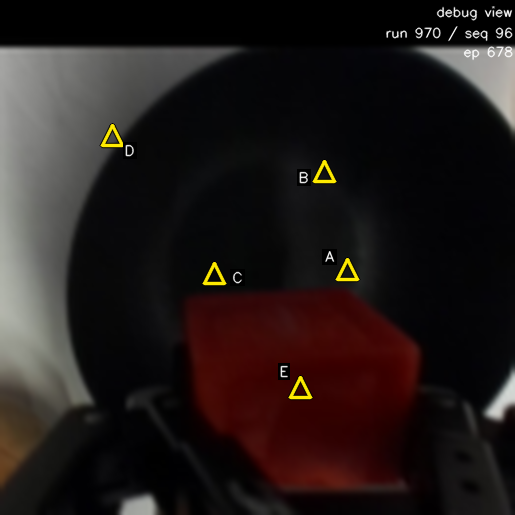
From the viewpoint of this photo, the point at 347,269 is 22 centimeters away.
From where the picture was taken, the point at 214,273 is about 21 centimeters away.
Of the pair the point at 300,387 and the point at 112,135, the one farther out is the point at 112,135.
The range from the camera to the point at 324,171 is 21 centimeters.
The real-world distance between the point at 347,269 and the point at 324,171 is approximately 5 centimeters.
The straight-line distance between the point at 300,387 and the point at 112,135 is 13 centimeters.
